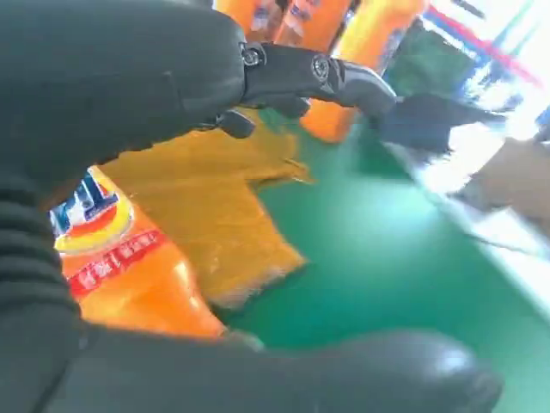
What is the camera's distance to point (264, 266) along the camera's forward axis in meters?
0.303

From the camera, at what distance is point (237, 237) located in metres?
0.312

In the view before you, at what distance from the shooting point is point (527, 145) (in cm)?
64.1

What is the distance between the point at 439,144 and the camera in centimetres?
70.0

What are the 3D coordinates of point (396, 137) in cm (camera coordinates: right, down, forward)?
(22.2, -12.6, 66.1)

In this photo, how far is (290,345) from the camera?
27.1cm

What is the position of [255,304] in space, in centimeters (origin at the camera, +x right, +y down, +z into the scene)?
(-1.4, 7.3, 28.1)

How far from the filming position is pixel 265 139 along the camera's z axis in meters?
0.446

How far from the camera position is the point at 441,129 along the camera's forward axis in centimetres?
68.9

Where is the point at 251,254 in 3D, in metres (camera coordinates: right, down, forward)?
(-0.018, 0.039, 0.305)

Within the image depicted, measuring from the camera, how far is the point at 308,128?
52.0 centimetres

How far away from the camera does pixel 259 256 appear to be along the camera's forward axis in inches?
12.11
